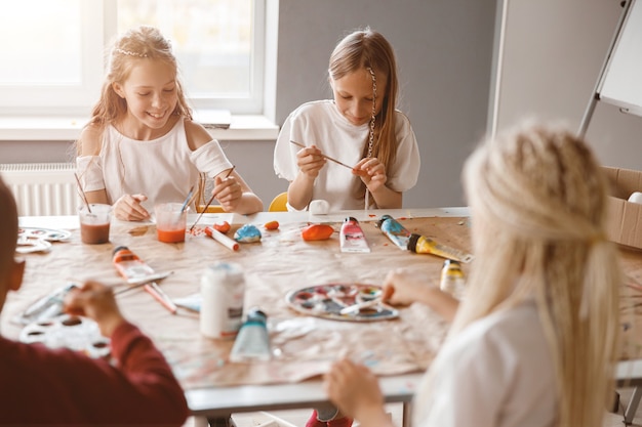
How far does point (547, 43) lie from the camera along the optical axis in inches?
126

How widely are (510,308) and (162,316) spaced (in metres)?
0.66

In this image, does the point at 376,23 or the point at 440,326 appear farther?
the point at 376,23

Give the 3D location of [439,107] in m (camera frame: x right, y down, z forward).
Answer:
(0.53, -0.48, 3.54)

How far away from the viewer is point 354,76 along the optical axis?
2.24 metres

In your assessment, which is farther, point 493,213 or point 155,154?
point 155,154

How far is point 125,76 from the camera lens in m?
2.20

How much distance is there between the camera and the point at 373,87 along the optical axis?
2279mm

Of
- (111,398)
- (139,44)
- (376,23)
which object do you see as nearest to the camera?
(111,398)

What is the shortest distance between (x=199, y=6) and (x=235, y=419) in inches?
72.2

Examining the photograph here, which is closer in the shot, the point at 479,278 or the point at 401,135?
the point at 479,278

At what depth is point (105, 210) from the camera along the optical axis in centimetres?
181

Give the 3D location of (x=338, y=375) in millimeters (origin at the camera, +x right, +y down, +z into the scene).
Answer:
(27, 244, 1186)

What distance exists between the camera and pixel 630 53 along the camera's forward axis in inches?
112

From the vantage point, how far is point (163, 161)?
233 centimetres

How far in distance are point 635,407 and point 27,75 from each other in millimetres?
2737

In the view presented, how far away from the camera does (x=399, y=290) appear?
147 cm

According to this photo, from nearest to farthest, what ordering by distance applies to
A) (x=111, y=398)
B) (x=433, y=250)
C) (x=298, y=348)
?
(x=111, y=398) → (x=298, y=348) → (x=433, y=250)

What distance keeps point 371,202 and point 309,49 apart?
3.75 feet

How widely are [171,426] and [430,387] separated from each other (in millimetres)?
355

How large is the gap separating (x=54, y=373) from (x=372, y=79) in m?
1.48

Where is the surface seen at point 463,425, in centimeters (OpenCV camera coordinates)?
(18, 27, 101)

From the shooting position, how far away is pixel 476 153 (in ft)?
3.59
